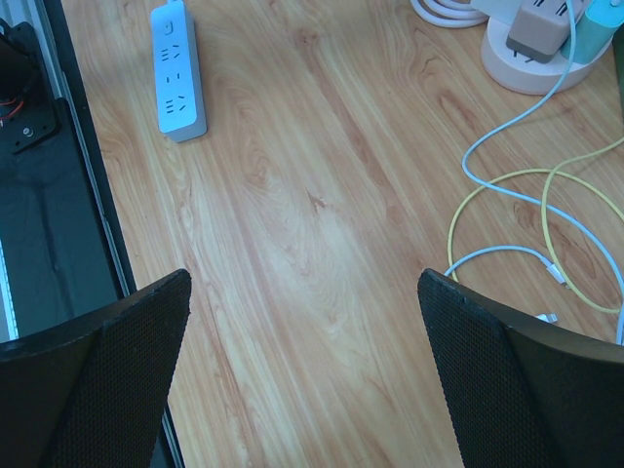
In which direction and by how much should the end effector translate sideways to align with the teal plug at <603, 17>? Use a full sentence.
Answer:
The TCP must translate sideways to align with the teal plug at <603, 17>, by 21.8 centimetres right.
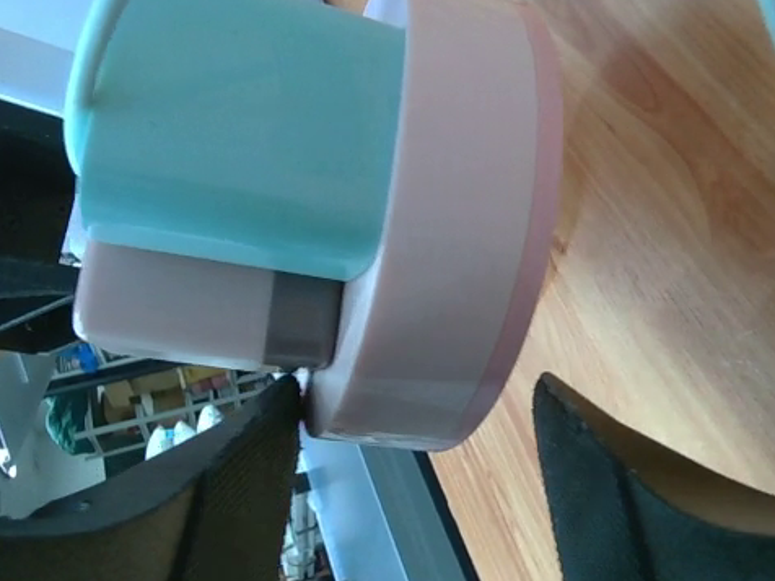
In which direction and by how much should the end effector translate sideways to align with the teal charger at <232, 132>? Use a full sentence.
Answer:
The TCP must translate sideways to align with the teal charger at <232, 132>, by 2.6 centimetres left.
